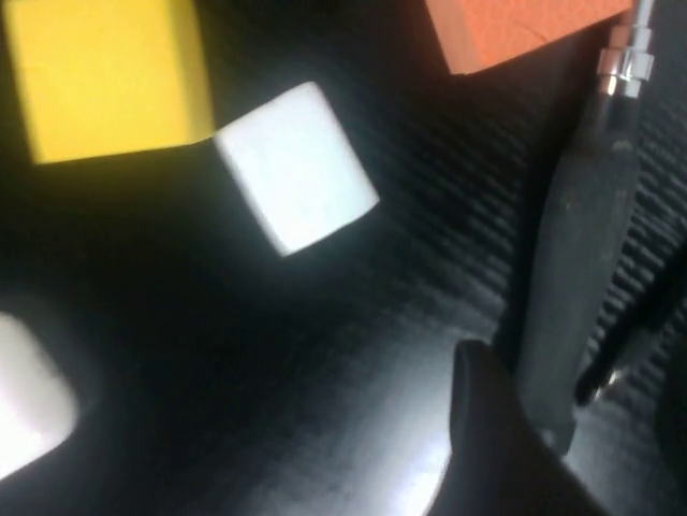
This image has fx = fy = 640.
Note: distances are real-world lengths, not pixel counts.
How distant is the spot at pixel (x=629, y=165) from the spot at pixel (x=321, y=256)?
9.0 centimetres.
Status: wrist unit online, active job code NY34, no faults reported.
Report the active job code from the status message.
NY34
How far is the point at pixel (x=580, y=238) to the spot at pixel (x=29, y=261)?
15.7 centimetres.
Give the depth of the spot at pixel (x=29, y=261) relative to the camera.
18.6 centimetres.
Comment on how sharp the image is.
The image is soft and hazy, with blurry edges on many of the objects.
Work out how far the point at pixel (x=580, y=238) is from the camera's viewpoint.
18.4 centimetres.
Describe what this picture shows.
Yellow, white and orange blocks lie on a dark surface beside a dark-handled tool with a shiny metal collar, with another white object partly visible at the left edge.
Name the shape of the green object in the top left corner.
The object in the top left corner is yellow rather than green, and it looks like a square block.
